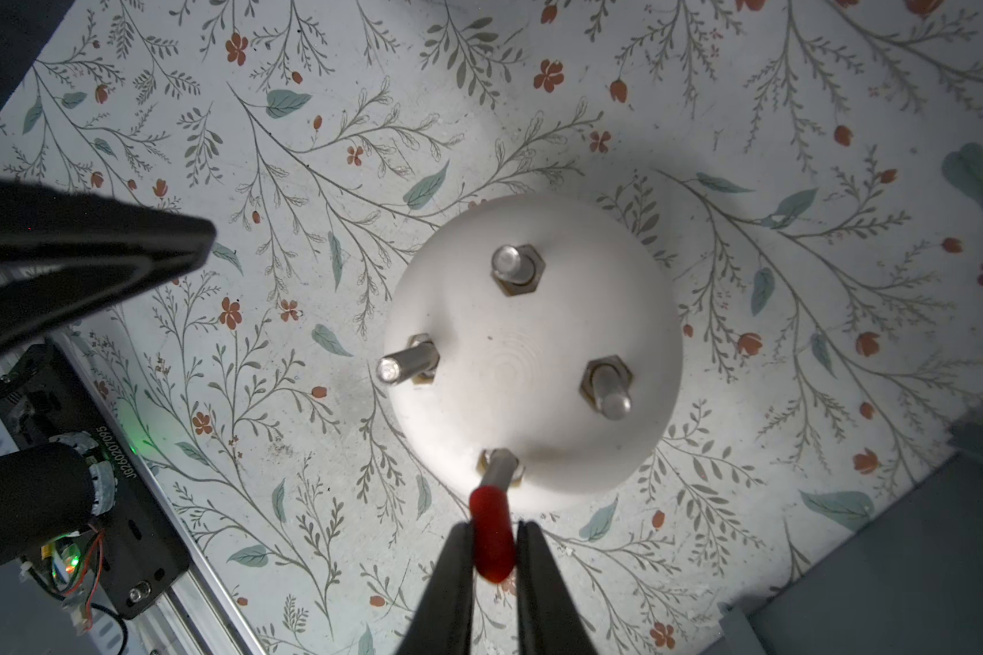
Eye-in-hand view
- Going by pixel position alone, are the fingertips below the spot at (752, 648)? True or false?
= False
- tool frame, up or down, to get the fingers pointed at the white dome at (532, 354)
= up
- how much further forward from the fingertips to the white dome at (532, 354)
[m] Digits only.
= 0.03
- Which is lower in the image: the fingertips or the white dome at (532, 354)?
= The fingertips
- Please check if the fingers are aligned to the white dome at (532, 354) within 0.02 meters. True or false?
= False
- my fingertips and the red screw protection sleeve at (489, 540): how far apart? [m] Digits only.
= 0.02
